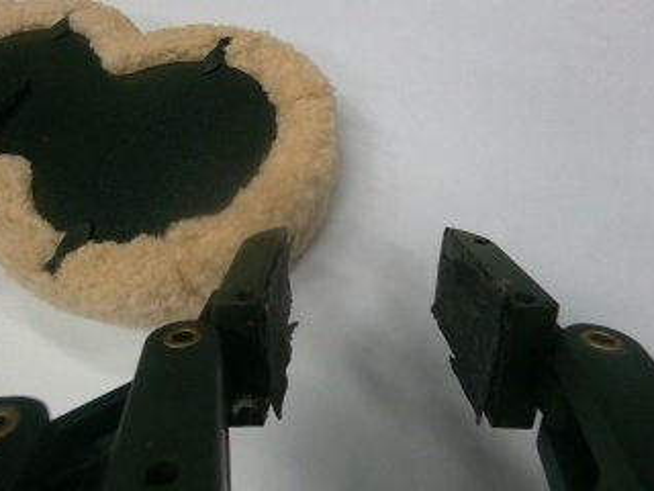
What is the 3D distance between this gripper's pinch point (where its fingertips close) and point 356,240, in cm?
5.0

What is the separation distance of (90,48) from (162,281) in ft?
0.43

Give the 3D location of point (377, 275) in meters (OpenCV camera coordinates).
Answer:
(0.017, 0.010, 0.154)

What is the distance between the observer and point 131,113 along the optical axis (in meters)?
0.17

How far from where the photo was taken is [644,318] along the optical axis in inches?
5.42

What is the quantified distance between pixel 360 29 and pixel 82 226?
6.58 inches

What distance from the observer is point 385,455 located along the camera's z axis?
4.88 inches

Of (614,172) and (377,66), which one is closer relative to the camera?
(614,172)

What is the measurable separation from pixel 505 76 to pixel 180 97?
0.14 meters

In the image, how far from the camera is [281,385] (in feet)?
0.27

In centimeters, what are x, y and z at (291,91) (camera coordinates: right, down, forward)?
(-1.3, -5.6, 16.2)

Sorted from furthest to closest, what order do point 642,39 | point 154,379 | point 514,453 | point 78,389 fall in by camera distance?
point 642,39, point 78,389, point 514,453, point 154,379

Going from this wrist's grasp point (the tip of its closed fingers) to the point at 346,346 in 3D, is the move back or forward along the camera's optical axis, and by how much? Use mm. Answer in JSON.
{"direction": "forward", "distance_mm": 29}

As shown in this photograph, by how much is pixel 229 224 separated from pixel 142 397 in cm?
8.0

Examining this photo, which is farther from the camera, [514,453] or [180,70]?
[180,70]

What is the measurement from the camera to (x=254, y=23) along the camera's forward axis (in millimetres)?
242

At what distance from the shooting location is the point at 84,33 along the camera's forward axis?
0.20 metres

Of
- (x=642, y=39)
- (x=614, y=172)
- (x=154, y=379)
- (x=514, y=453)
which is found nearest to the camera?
(x=154, y=379)

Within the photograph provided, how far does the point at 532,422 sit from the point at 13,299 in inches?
6.86

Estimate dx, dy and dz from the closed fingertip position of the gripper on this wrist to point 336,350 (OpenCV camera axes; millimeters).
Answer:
(-4, 27, 28)

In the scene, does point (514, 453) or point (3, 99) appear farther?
point (3, 99)

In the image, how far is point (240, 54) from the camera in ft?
0.58

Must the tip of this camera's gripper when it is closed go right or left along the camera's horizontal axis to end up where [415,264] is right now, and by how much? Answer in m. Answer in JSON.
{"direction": "right", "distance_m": 0.024}

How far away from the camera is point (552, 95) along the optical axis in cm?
19.1

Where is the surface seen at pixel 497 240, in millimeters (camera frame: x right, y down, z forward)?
(60, -2, 156)

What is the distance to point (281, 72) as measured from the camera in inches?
6.57
